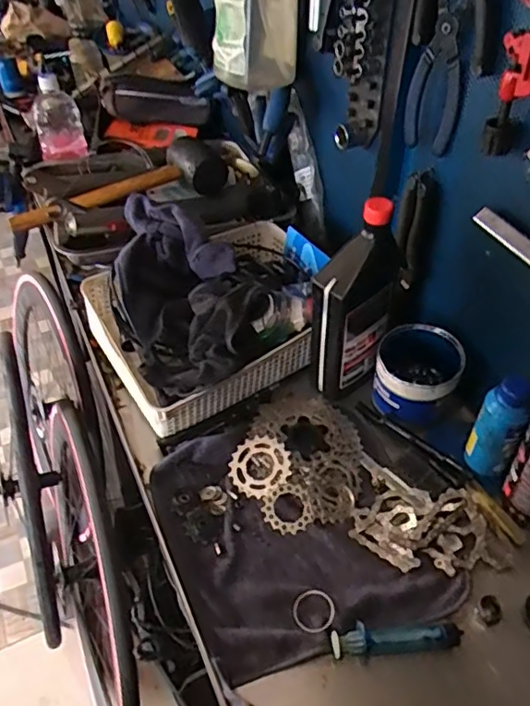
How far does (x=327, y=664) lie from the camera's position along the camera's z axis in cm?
55.0

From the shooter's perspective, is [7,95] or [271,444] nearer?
[271,444]

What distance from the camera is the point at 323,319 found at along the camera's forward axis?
0.678 meters

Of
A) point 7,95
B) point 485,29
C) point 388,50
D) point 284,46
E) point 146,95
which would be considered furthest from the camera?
point 7,95

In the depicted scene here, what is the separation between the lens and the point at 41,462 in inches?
56.57

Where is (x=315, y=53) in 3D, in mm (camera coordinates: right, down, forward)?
(66, -396, 775)

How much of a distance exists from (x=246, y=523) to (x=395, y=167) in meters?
0.470

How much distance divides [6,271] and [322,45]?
1839 mm

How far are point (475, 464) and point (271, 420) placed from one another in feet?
0.796

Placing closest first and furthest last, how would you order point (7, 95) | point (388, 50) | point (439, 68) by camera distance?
point (439, 68) → point (388, 50) → point (7, 95)

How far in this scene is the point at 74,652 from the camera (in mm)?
1335

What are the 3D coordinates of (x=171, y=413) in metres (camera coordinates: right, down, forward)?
(-0.109, 0.071, 0.680)

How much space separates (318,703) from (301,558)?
5.19 inches

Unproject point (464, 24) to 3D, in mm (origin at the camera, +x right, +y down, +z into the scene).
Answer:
(191, -315, 564)

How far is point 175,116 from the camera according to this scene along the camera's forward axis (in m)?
1.265

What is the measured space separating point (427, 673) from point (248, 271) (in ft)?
1.745

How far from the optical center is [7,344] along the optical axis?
121.0cm

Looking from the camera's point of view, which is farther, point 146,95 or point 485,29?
point 146,95

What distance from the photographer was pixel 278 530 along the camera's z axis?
64.5 cm

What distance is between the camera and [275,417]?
730 mm

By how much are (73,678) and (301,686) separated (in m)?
1.002

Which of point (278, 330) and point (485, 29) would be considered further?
point (278, 330)

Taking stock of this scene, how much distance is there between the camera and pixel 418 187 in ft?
2.305
